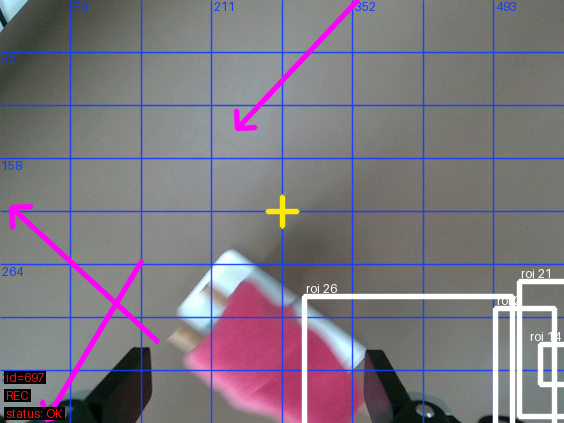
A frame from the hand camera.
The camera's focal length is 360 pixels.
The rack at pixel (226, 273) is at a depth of 0.458 m.
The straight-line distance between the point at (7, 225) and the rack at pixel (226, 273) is 0.269 m.
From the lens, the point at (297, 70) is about 0.445 m away.
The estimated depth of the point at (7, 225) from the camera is 0.434 m.
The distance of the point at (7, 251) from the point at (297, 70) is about 0.416 m.
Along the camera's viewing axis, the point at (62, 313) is 0.450 m out.
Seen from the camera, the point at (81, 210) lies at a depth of 0.440 m.
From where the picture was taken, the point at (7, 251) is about 0.437 m away.
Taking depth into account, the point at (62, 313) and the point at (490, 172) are 0.585 m apart.
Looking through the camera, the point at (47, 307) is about 0.447 m away.
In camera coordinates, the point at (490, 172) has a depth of 0.480 m.
